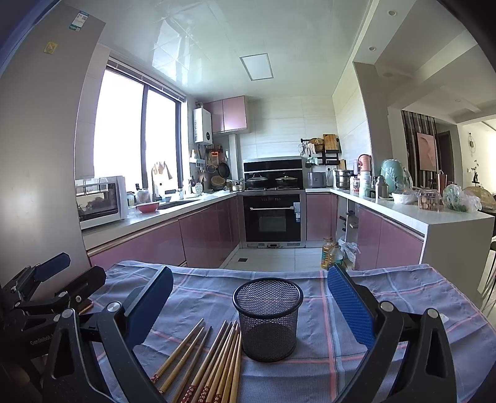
The oven at pixel column 274, row 220 width, in centimeters?
82.2 centimeters
Could you figure out which of the chopstick at pixel column 176, row 352 and the oven at pixel column 274, row 220 is farther away?
The oven
In the actual world, the blue-grey checked cloth at pixel column 324, row 361 is how far from the oven at pixel column 274, row 220, in centimeters?
234.3 centimeters
